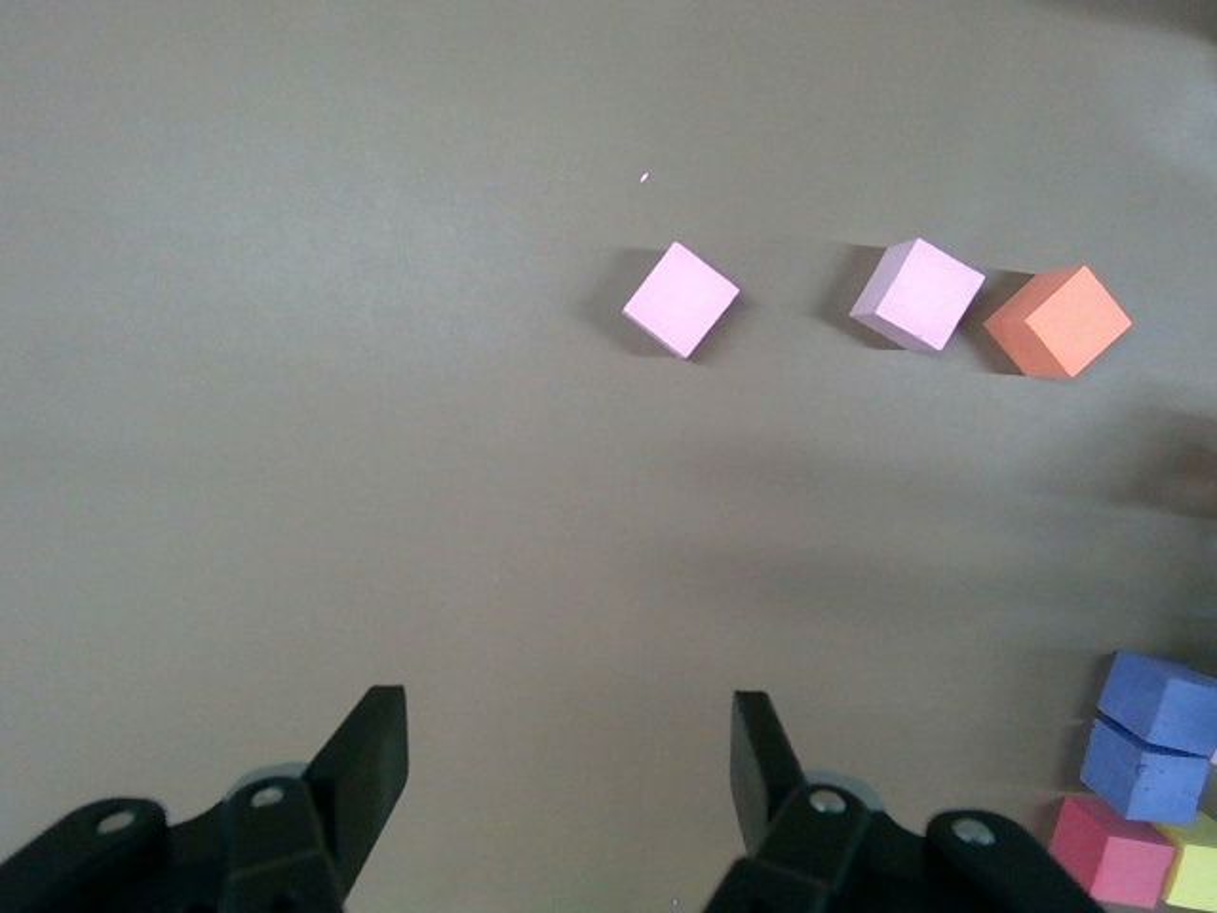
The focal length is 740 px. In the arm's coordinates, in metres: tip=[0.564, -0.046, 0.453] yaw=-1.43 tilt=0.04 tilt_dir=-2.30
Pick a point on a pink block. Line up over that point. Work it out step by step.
Pink block: at (681, 299)
Going straight down, the gripper lands at: (588, 473)
Offset right in the image ≈ 0.073 m
Offset up in the image ≈ 0.136 m
Image right, in the arm's axes = (cos(yaw), sin(yaw)) = (cos(-1.43), sin(-1.43)) = (0.140, -0.990)
Image up, in the arm's axes = (-sin(yaw), cos(yaw)) = (0.990, 0.140)
Move = offset right * image right + offset up * image up = 0.073 * (0.140, -0.990) + 0.136 * (0.990, 0.140) = (0.145, -0.053) m
Target = tip + move = (0.564, -0.046) + (0.145, -0.053) = (0.709, -0.099) m
Distance to move = sqrt(0.145^2 + (-0.053)^2) = 0.154 m
Lined up already (within 0.02 m)? 0.154 >= 0.02, so no
